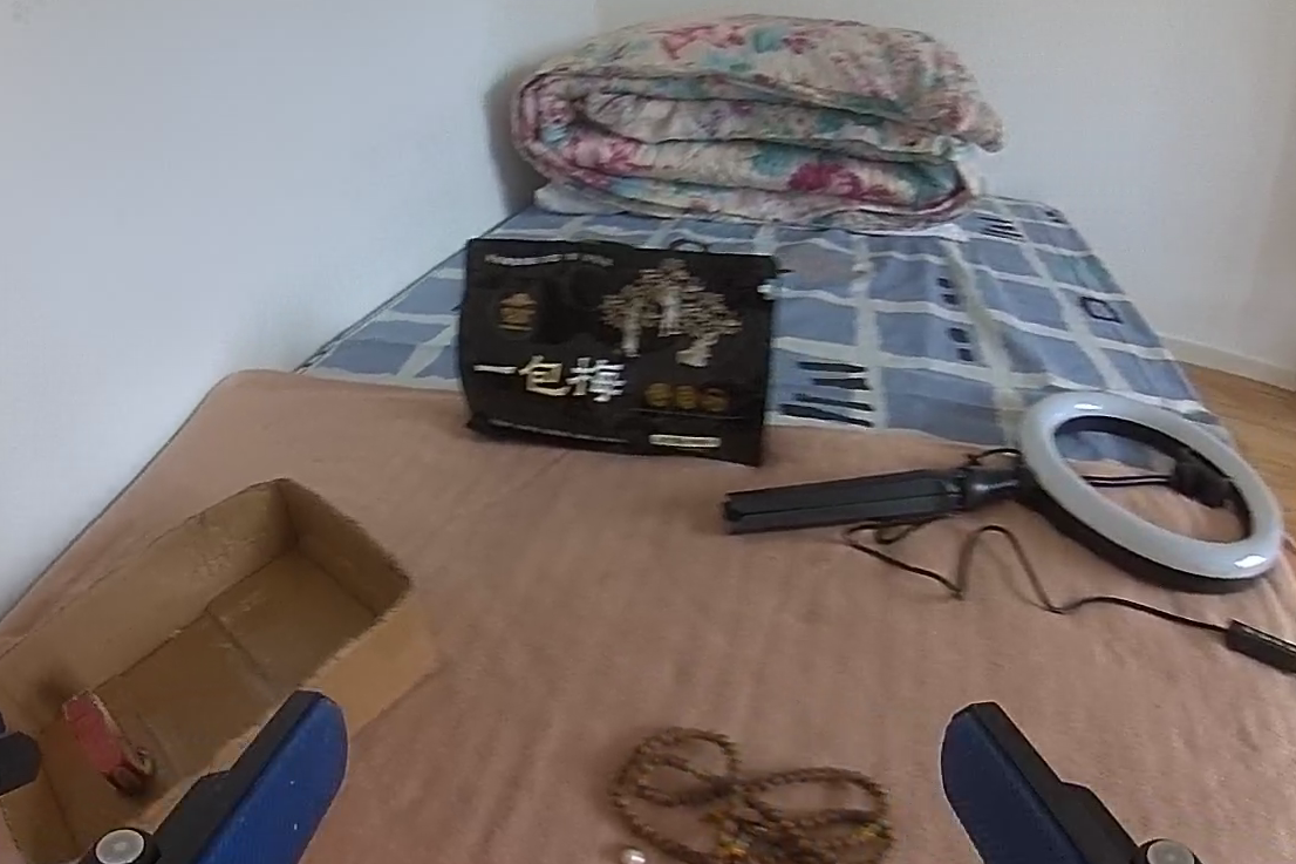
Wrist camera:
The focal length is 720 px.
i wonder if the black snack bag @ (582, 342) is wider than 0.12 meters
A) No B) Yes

B

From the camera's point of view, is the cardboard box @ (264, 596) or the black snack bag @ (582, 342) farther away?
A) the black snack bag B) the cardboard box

A

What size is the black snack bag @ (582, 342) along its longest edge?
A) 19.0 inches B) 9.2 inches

B

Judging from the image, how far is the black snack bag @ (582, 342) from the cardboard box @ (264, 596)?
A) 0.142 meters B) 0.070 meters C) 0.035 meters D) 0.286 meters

D

